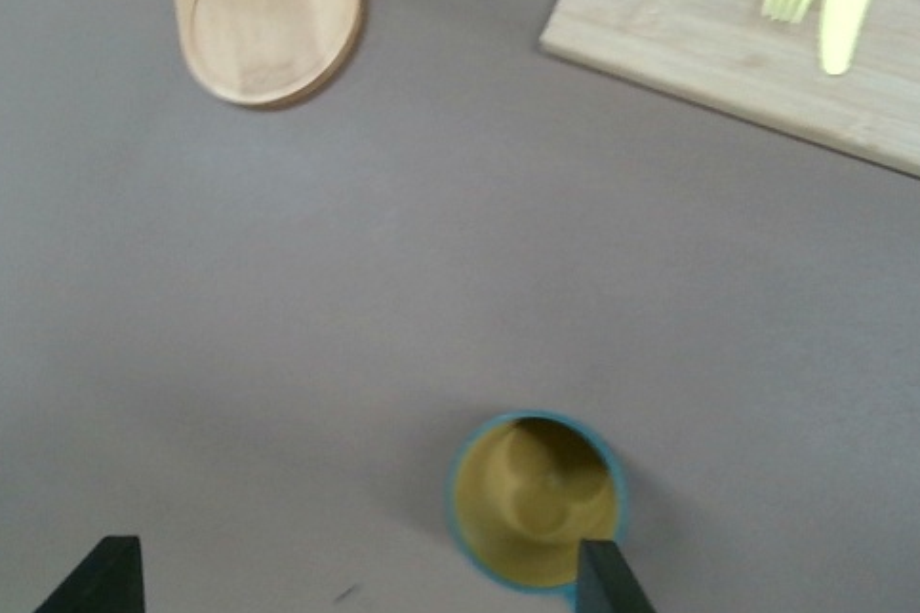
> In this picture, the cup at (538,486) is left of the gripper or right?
right
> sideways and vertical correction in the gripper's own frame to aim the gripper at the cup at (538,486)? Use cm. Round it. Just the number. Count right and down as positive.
9, 7
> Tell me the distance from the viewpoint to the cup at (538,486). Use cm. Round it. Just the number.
43
